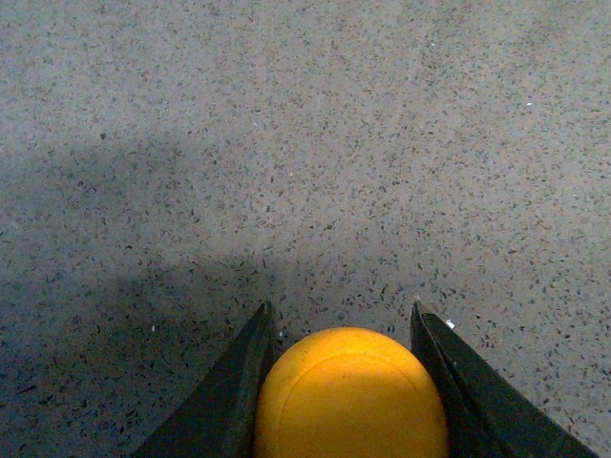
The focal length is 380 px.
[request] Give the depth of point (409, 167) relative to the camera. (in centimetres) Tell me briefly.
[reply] Looks like 18.9 cm.
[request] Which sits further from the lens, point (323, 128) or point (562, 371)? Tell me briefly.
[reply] Point (323, 128) is the farther one.
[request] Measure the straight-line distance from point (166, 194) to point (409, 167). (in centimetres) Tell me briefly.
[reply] approx 11.6 cm
